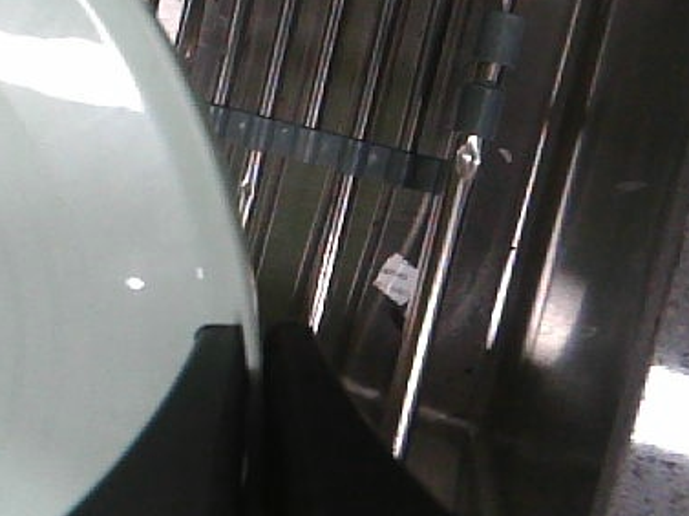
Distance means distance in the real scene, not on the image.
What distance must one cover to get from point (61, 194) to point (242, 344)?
0.045m

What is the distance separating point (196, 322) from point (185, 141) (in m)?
0.026

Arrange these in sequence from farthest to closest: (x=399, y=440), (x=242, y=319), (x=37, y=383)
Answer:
(x=399, y=440) → (x=37, y=383) → (x=242, y=319)

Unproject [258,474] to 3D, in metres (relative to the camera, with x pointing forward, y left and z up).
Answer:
(0.111, 0.010, -0.025)

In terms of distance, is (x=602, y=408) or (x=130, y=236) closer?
(x=130, y=236)

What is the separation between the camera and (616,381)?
0.248 meters

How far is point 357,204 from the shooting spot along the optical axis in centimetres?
31.7

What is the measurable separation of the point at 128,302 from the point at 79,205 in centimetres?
1.6

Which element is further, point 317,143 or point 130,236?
point 317,143

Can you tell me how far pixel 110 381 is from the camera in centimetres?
13.9

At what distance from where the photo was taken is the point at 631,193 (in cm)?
25.7

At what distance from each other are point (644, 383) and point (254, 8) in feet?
0.562

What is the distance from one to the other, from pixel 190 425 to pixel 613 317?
183 millimetres

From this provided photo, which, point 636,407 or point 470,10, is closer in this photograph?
point 636,407

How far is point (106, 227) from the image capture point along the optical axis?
0.135m

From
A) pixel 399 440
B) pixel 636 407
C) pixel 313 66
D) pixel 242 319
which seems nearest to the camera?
pixel 242 319

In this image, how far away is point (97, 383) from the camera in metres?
0.139

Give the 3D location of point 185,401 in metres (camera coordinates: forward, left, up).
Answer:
(0.096, 0.017, -0.015)

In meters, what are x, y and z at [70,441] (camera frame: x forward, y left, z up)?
(0.142, 0.042, -0.028)

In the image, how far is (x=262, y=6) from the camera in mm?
311

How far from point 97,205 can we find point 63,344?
2.3 centimetres

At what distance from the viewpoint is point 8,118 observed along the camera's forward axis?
13.5 centimetres

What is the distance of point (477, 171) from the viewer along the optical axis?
25.9cm
